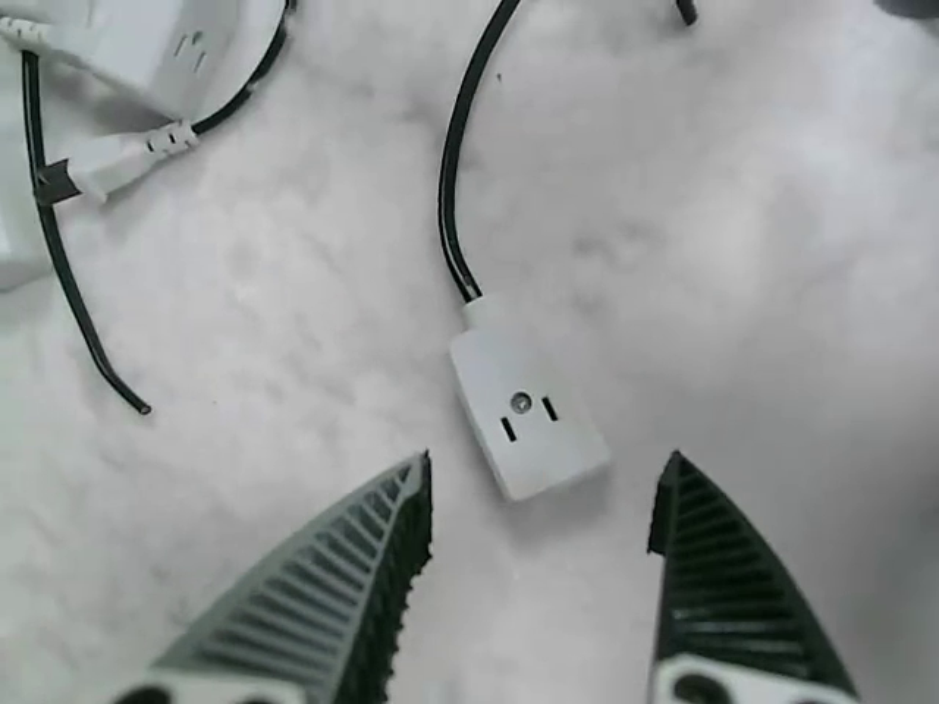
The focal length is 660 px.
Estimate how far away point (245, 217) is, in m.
0.214
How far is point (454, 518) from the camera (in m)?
0.196
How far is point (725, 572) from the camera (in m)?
0.094
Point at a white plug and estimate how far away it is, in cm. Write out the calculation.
Pixel: (543, 443)
Opposite edges: (471, 302), (563, 485)
Span in the image = sqrt((563 - 471)^2 + (485 - 302)^2) = 205 px
True span ≈ 5.9 cm
Depth = focal length * true span / span in the image = 660 * 5.9 / 205 = 19.0 cm
